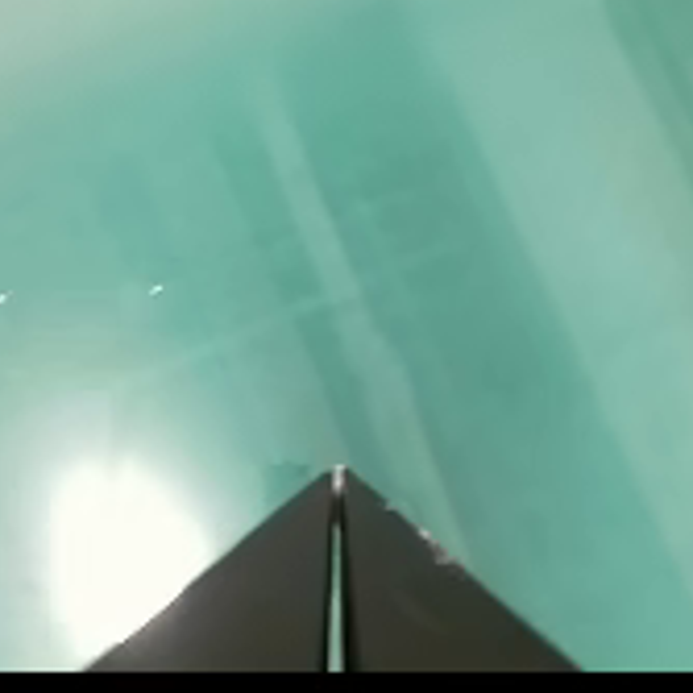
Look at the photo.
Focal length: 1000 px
What's the distance to the surface at (562, 10) from the camera position in centimetres?
51.6 centimetres
What's the distance from my viewpoint to the surface at (168, 367) in centimetres?
47.3 centimetres
Say the depth of the surface at (678, 159). In centimetres, please.
50.0 centimetres
Find the depth of the surface at (425, 126). In centimetres, please.
50.0 centimetres
Find out if the surface at (661, 417) is farther than 20 centimetres from the camera
(yes/no)
Yes
